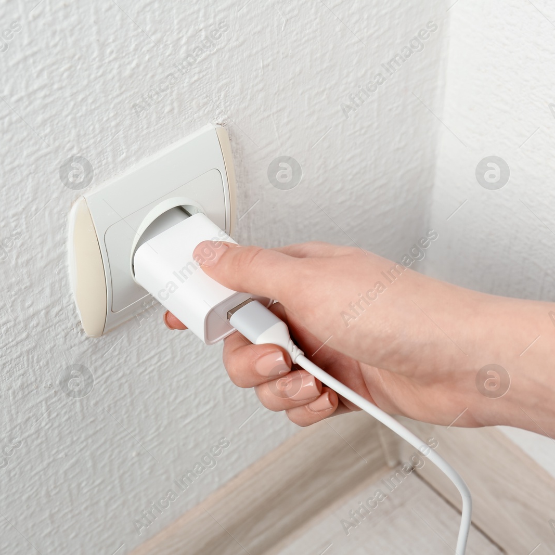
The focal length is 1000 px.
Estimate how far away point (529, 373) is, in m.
0.368
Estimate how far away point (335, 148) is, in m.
0.421
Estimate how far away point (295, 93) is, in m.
0.392
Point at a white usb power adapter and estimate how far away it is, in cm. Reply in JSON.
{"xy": [186, 273], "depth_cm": 36.4}
